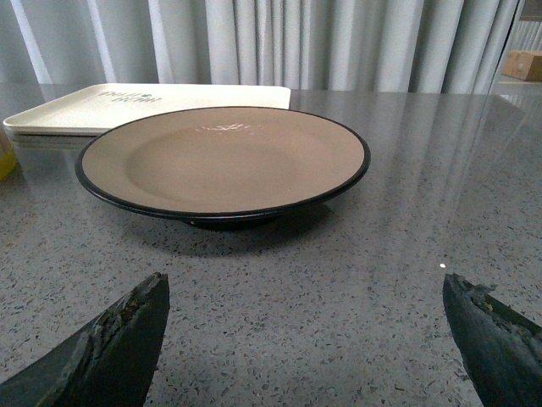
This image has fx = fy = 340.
> Could you estimate how far the plate at 209,165 is from the fingertips of the gripper?
22.6 cm
